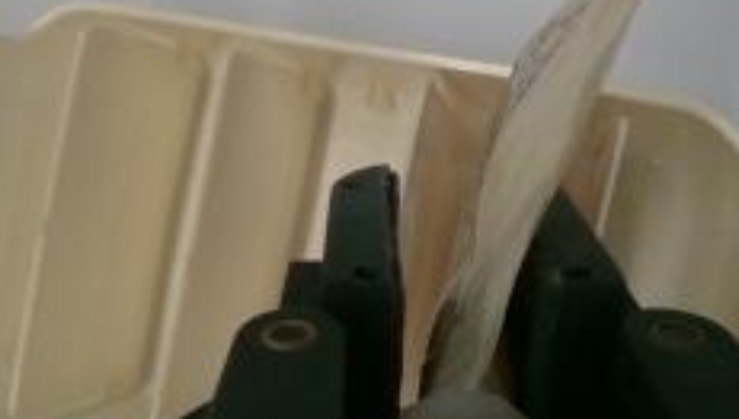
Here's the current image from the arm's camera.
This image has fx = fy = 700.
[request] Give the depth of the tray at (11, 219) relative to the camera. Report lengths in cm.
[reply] 22.9
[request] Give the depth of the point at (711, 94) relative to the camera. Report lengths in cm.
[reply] 21.3
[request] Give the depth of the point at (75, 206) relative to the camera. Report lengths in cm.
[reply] 21.9
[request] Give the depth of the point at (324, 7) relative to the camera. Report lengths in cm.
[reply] 25.0
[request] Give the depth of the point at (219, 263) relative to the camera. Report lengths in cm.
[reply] 21.6
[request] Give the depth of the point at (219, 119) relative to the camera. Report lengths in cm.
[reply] 19.8
